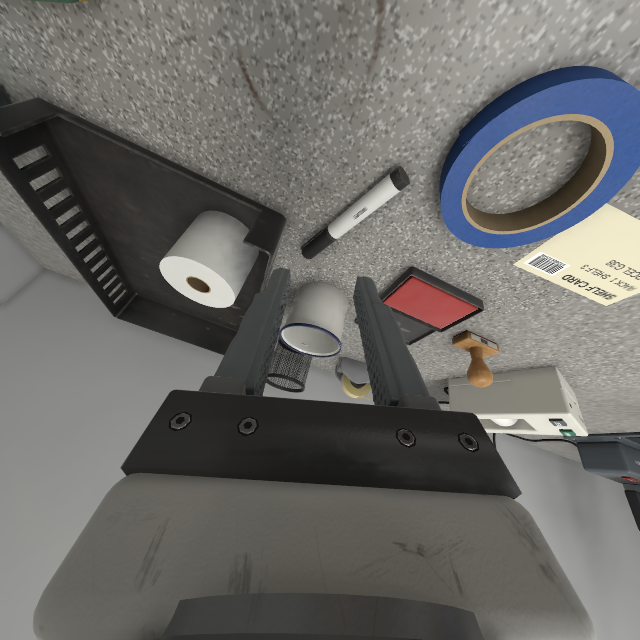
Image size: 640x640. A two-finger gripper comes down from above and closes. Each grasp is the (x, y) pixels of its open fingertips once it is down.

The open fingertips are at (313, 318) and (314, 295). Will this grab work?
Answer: Yes

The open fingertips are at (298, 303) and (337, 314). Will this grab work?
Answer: No

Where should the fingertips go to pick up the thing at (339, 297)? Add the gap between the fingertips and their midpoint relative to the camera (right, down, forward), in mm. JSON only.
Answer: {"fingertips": [[284, 304], [347, 317]], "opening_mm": 86, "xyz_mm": [-6, -12, 323]}

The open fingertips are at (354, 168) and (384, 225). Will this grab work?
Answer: Yes

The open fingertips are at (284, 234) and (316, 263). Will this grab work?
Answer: No

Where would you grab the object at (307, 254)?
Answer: [[334, 204], [358, 230]]

